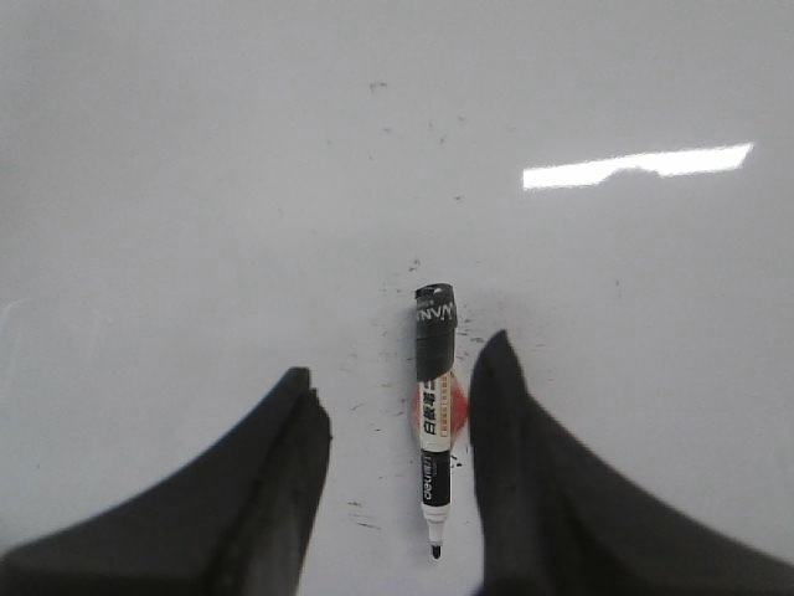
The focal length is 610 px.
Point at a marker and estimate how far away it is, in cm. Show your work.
Position in the image: (439, 402)
Edges: (428, 285), (449, 509)
Apparent size = sqrt((449 - 428)**2 + (509 - 285)**2) = 225 px
True size ~ 11.6 cm
Depth = focal length * true size / apparent size = 610 * 11.6 / 225 = 31.4 cm
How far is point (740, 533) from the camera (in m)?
0.310
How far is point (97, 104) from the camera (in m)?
0.339
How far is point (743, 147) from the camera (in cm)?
28.9
